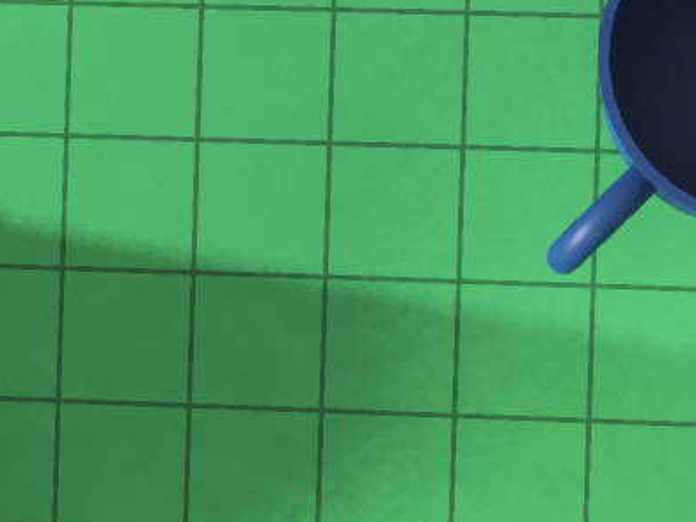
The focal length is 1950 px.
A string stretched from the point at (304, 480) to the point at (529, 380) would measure 77 mm.
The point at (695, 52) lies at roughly 586 mm from the camera.
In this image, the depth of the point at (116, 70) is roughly 614 mm.
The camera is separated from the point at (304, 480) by 608 mm.
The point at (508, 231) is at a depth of 598 mm.
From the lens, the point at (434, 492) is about 603 mm away.
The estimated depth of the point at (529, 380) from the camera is 598 mm.
